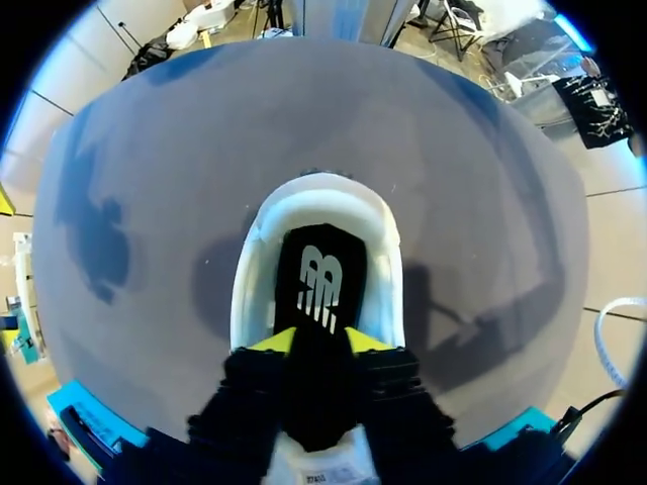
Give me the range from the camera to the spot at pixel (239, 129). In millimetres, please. 178 mm from the camera.
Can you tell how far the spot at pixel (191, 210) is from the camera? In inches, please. About 6.9 in.
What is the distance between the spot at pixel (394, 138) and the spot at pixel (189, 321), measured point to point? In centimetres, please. That's roughly 27.4 cm.
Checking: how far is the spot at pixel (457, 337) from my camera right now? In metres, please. 0.189 m.
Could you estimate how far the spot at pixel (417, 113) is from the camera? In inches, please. Approximately 7.4 in.
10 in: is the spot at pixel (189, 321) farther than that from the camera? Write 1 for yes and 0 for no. 0
